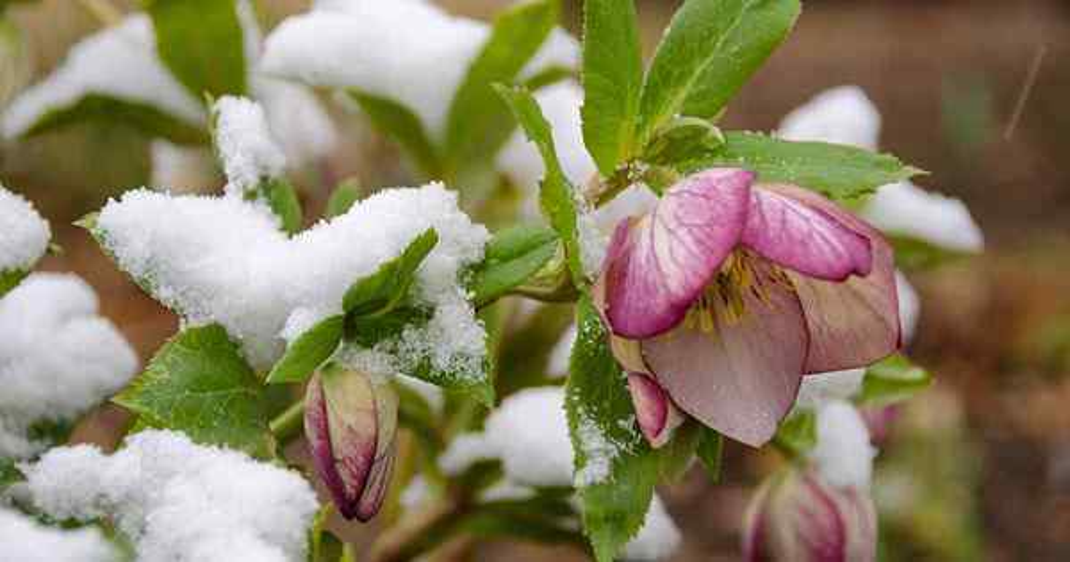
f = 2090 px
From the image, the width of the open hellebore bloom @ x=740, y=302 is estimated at 5.8 centimetres.
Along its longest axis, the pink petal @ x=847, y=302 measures 3.4 centimetres.
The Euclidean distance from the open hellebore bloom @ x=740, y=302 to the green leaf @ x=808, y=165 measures 3.2 centimetres.
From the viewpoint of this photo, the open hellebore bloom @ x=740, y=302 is 43.6 centimetres away.
